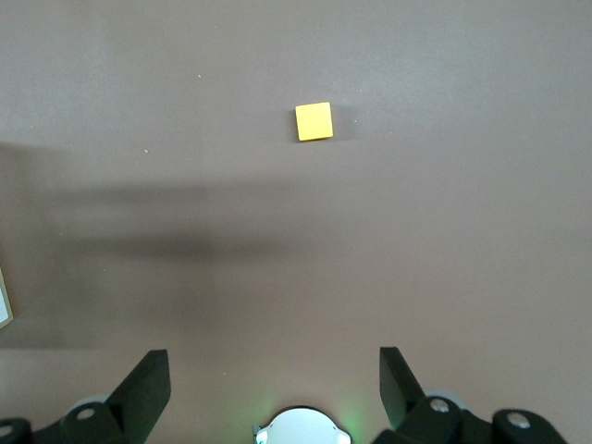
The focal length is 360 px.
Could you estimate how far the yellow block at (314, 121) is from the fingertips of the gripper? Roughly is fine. Distance is 42 centimetres.
